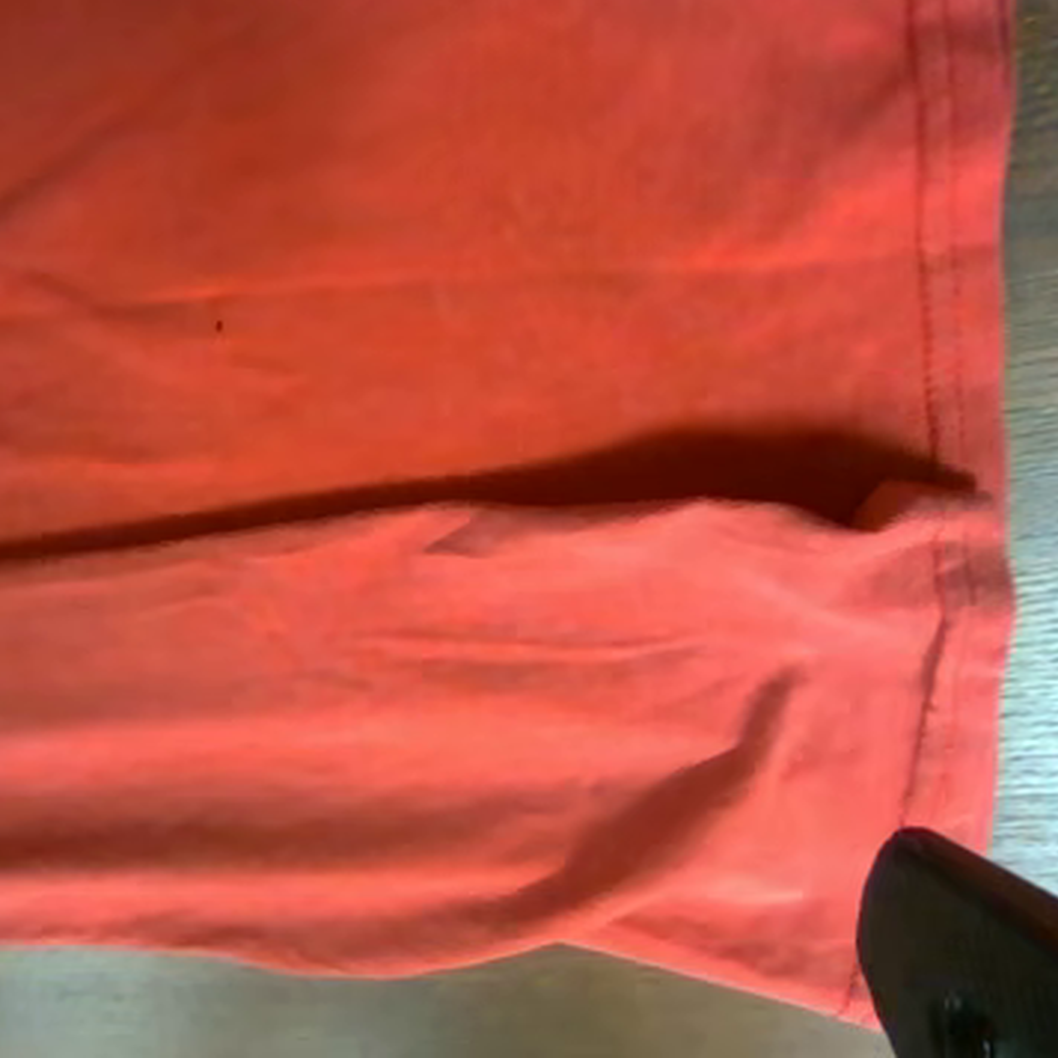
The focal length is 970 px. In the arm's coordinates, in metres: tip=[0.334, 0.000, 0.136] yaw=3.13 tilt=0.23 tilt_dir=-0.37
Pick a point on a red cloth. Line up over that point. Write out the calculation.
Red cloth: at (239, 432)
Going straight down, the gripper lands at: (549, 459)
Offset right in the picture ≈ -0.079 m
Offset up in the picture ≈ 0.001 m
Picture right, in the arm's axes = (cos(yaw), sin(yaw)) = (cos(3.13), sin(3.13)) = (-1.000, 0.012)
Picture up, in the arm's axes = (-sin(yaw), cos(yaw)) = (-0.012, -1.000)
Move = offset right × picture right + offset up × picture up = -0.079 × (-1.000, 0.012) + 0.001 × (-0.012, -1.000) = (0.079, -0.002) m
New position = tip + move = (0.334, 0.000) + (0.079, -0.002) = (0.413, -0.002) m
Length of the move = √(0.079² + (-0.002)²) = 0.079 m
Lined up to begin with (within 0.02 m)? 0.079 ≥ 0.02, so no
